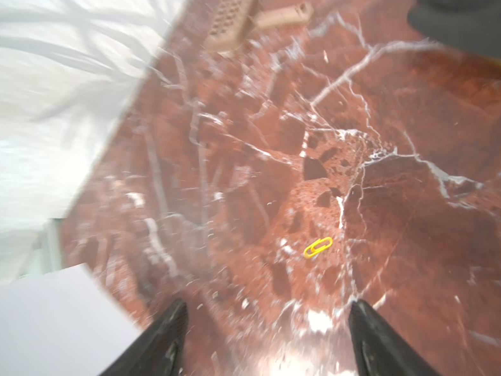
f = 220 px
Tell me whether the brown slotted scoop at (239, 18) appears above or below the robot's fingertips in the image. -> Above.
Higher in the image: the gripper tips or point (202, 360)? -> The gripper tips.
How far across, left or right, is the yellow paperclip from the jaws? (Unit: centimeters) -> 4.0 right
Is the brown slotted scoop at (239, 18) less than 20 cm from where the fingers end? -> No.
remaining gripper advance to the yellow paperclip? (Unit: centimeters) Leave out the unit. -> 9.6
